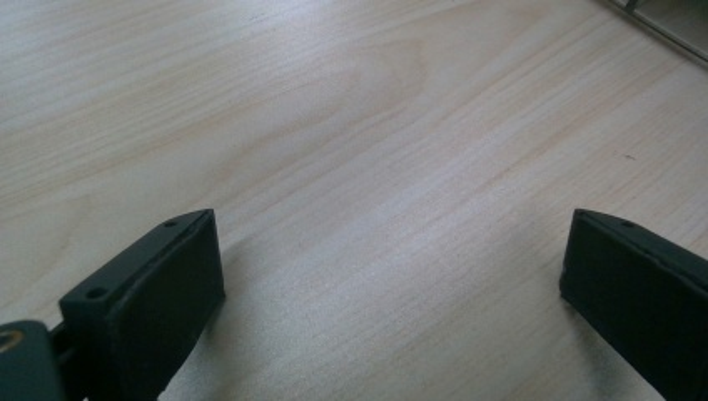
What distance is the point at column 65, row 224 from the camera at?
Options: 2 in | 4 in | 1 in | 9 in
4 in
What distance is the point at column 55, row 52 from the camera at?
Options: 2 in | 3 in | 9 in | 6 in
6 in
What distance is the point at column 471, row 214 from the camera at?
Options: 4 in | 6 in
4 in
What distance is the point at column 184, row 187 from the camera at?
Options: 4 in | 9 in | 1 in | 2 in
4 in
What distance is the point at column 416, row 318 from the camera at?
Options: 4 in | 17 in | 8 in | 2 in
4 in
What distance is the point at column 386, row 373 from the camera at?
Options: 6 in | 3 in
3 in
